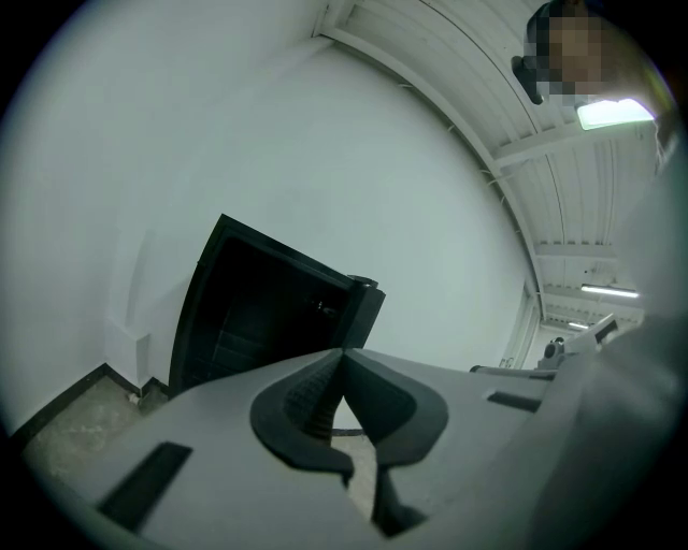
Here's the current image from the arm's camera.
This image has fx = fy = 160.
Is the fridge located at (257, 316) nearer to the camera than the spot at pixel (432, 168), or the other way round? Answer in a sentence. The fridge located at (257, 316) is closest.
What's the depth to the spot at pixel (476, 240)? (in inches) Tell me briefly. Maybe 46.8 in.
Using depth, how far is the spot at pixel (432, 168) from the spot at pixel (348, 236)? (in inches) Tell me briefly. approx 34.1 in
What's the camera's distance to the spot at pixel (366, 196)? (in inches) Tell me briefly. About 31.6 in from the camera.
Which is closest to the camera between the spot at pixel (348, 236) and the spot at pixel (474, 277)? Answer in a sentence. The spot at pixel (348, 236) is the nearer one.
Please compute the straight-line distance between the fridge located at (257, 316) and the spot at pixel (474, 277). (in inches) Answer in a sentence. The distance is about 63.4 in.
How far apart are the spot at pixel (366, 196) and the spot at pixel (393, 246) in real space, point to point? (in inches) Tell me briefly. roughly 12.4 in
